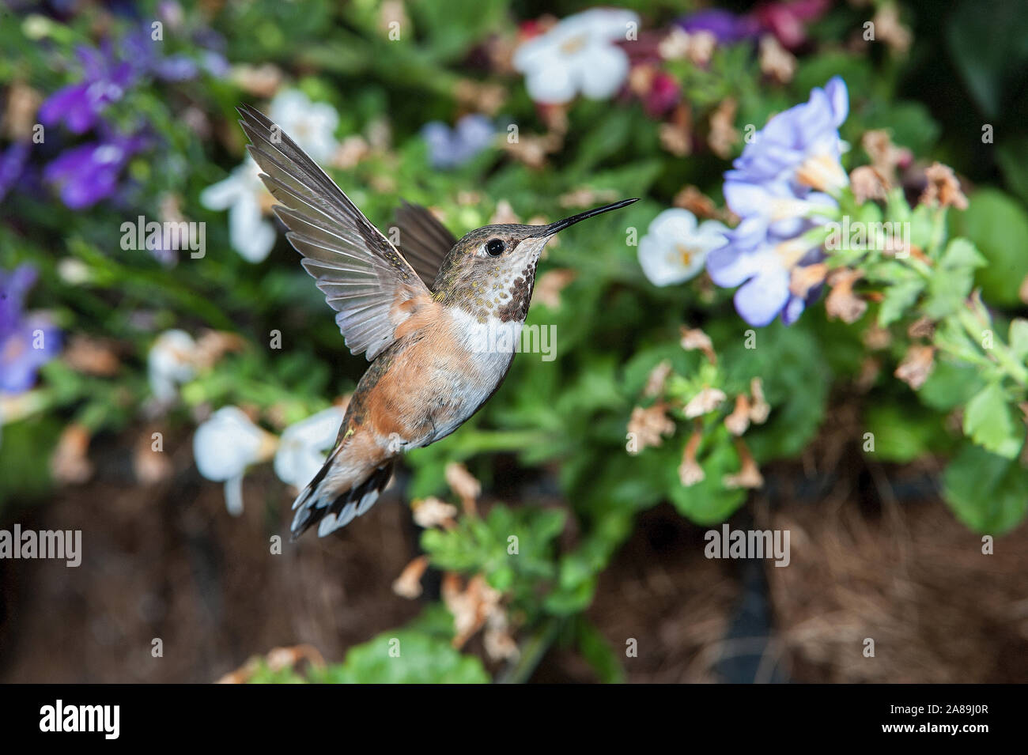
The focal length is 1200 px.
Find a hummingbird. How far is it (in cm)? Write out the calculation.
Position in the image: (399, 318)
Endpoints: (278, 126), (371, 505)
Size in pixels = sqrt((371 - 278)^2 + (505 - 126)^2) = 390 px
Actual size: about 6.8 cm
Depth = focal length * actual size / size in pixels = 1200 * 6.8 / 390 = 20.9 cm
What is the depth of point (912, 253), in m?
0.259
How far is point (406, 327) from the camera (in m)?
0.216
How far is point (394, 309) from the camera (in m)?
0.217
